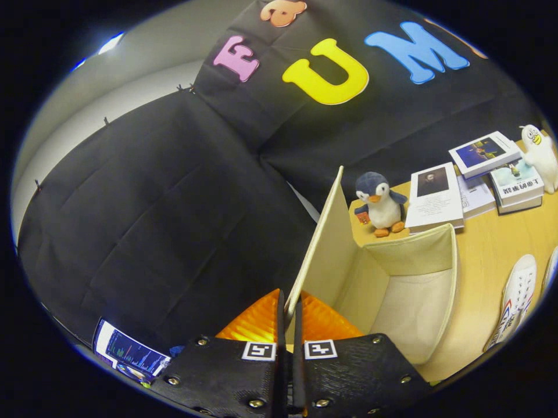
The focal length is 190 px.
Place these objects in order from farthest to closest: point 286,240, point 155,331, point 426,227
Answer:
point 286,240
point 155,331
point 426,227

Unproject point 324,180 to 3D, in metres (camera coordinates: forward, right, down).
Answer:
(1.029, 0.248, -0.181)

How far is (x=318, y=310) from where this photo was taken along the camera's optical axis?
98 millimetres

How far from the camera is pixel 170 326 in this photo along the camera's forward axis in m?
0.598

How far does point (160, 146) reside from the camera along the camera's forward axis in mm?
785

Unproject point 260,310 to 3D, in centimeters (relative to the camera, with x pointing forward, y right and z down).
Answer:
(10.0, -1.2, 7.0)

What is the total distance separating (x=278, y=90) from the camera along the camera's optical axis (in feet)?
2.425

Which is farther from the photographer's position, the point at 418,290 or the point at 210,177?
the point at 210,177

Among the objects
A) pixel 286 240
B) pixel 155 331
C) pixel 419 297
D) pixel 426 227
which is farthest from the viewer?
pixel 286 240

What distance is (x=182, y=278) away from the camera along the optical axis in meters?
0.714

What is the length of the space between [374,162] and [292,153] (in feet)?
1.426

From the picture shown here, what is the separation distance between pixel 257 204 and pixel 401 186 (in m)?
0.713

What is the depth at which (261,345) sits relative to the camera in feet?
0.197

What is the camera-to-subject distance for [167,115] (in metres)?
0.819

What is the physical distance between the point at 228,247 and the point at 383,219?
686 millimetres

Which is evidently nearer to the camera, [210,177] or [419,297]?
[419,297]

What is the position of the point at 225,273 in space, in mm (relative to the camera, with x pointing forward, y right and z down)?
(831, -255, 345)

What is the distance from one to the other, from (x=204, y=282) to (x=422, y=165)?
115.1cm

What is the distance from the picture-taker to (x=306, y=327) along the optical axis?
8.1 cm

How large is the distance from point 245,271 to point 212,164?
64.6 cm

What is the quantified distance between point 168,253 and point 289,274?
2.139ft

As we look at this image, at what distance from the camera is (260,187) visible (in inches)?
40.82
